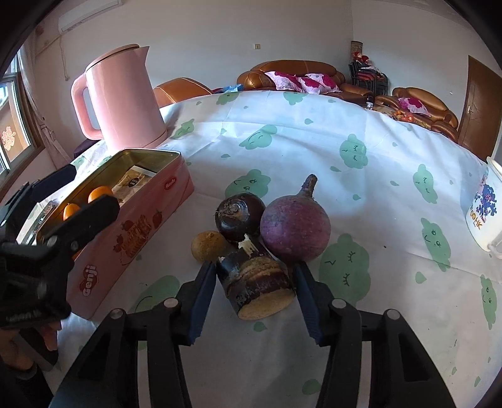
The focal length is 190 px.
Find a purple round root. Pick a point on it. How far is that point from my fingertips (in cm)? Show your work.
Where the fingertips would meet: pixel (255, 269), depth ≈ 12.9 cm
Purple round root: pixel (295, 226), depth ≈ 11.5 cm
Ahead = object depth − fingertip depth = 11.5 − 12.9 = -1.4 cm
Right of the fingertips ≈ 2.4 cm
Down from the fingertips ≈ -3.0 cm
Total distance = √(ahead² + right² + down²) = √((-1.4)² + 2.4² + (-3.0)²) = 4.1 cm
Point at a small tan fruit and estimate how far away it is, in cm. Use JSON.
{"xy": [209, 246], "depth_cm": 13.6}
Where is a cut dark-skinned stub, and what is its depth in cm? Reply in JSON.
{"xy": [254, 282], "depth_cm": 9.8}
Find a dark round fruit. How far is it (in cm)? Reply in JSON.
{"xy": [240, 213], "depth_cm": 14.8}
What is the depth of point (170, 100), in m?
1.038
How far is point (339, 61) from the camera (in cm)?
254.5
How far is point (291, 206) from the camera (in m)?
0.120
